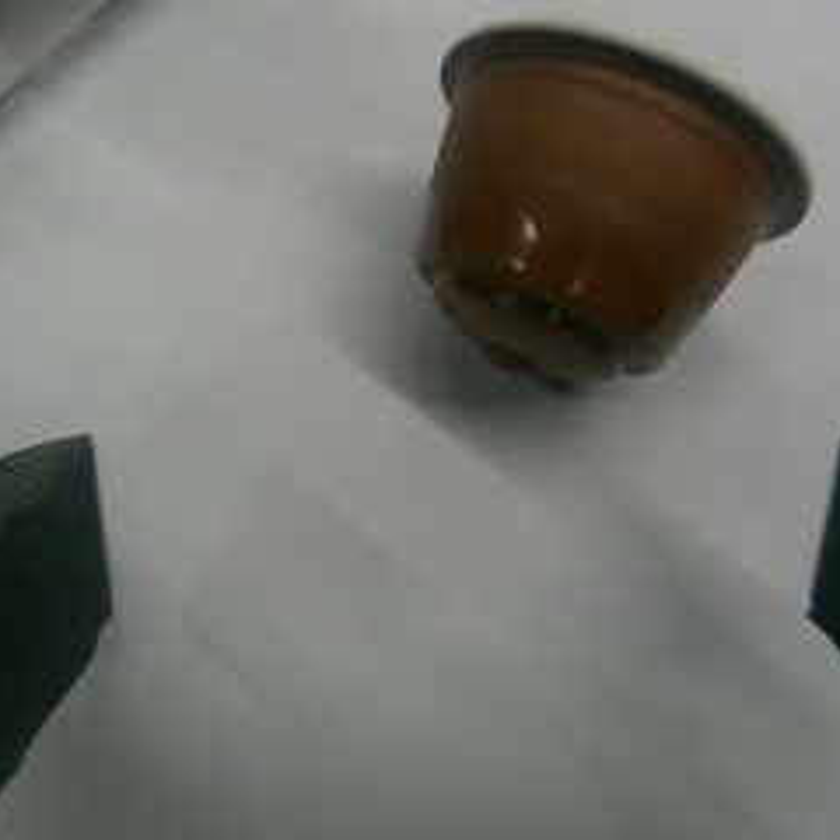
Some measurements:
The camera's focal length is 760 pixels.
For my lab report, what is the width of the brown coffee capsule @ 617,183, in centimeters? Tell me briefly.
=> Around 4.9 centimetres across.
